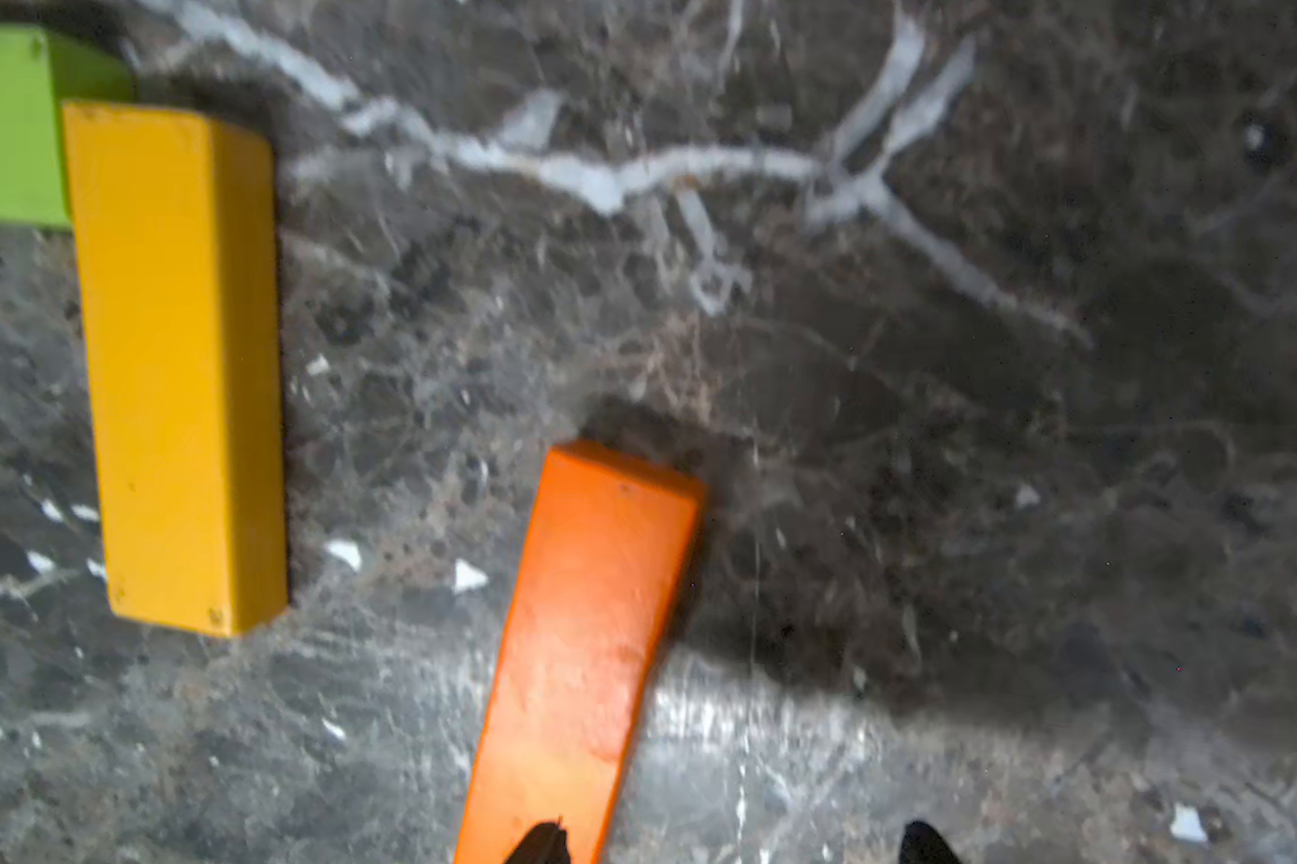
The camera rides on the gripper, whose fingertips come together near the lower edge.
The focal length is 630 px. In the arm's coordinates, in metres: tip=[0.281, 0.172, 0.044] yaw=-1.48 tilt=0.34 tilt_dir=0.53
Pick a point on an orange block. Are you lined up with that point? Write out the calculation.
Orange block: pixel (612, 528)
Spot straight below the gripper: (756, 726)
Error right in the image ≈ -0.023 m
Error up in the image ≈ 0.041 m
Image right, in the arm's axes = (cos(yaw), sin(yaw)) = (cos(-1.48), sin(-1.48)) = (0.091, -0.996)
Image up, in the arm's axes = (-sin(yaw), cos(yaw)) = (0.996, 0.091)
Move = error right · image right + error up · image up = -0.023 · (0.091, -0.996) + 0.041 · (0.996, 0.091) = (0.039, 0.027) m
Goal = tip + move = (0.281, 0.172) + (0.039, 0.027) = (0.320, 0.199) m
Distance to move = √(0.039² + 0.027²) = 0.047 m
Lined up (within 0.02 m)? 0.047 ≥ 0.02, so no
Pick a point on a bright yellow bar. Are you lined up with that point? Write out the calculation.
Bright yellow bar: pixel (169, 178)
Spot straight below the gripper: (756, 726)
Error right in the image ≈ -0.102 m
Error up in the image ≈ 0.098 m
Image right, in the arm's axes = (cos(yaw), sin(yaw)) = (cos(-1.48), sin(-1.48)) = (0.091, -0.996)
Image up, in the arm's axes = (-sin(yaw), cos(yaw)) = (0.996, 0.091)
Move = error right · image right + error up · image up = -0.102 · (0.091, -0.996) + 0.098 · (0.996, 0.091) = (0.088, 0.111) m
Goal = tip + move = (0.281, 0.172) + (0.088, 0.111) = (0.369, 0.283) m
Distance to move = √(0.088² + 0.111²) = 0.142 m
Lined up (within 0.02 m)? 0.142 ≥ 0.02, so no
